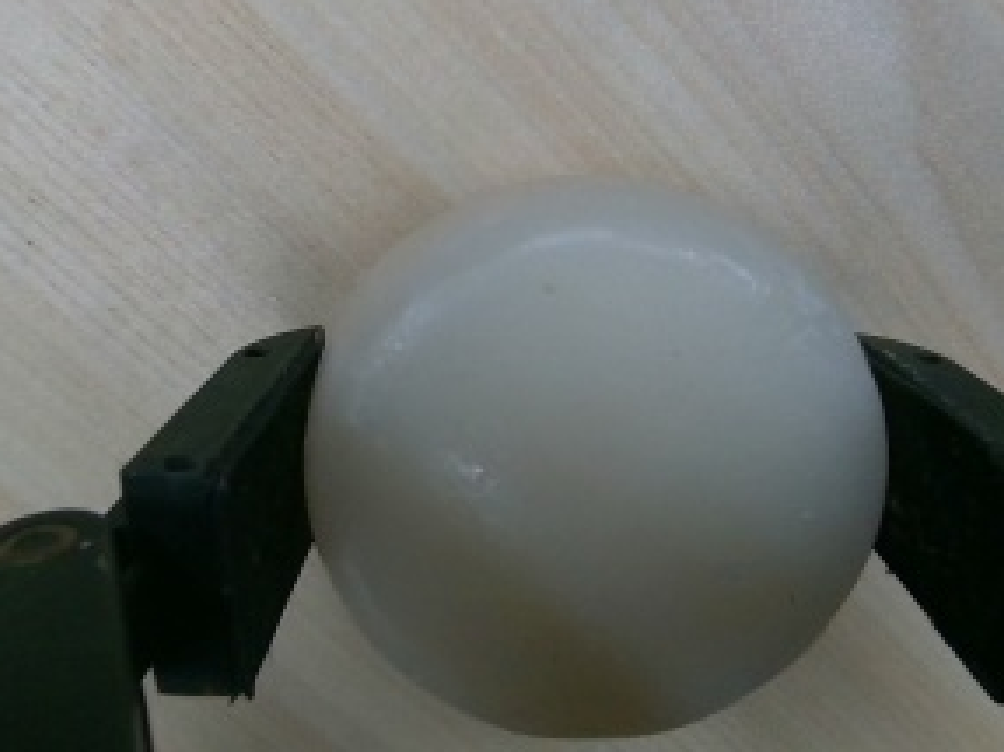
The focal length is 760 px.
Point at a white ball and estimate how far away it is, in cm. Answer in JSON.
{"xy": [599, 424], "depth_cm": 7.7}
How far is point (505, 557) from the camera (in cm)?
8.0
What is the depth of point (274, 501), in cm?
7.8
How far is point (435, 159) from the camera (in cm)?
10.9
